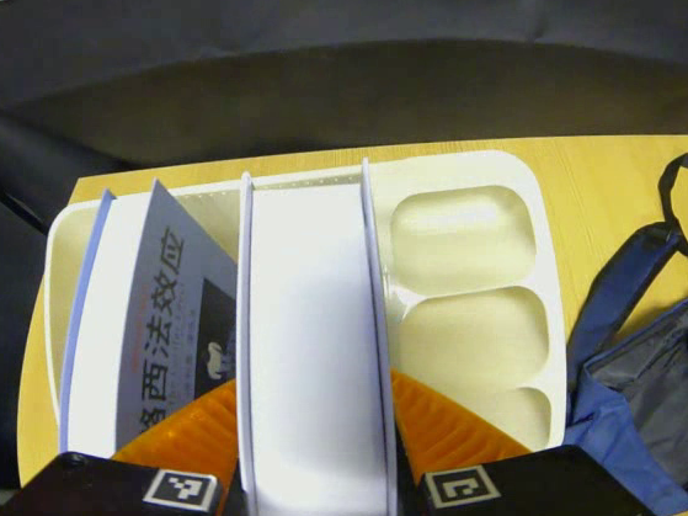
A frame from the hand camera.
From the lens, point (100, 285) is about 5.8 inches away.
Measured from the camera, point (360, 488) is 3.7 inches away.
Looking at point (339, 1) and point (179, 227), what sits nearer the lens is point (179, 227).
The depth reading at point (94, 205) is 9.2 inches.
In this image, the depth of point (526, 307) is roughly 8.0 inches.
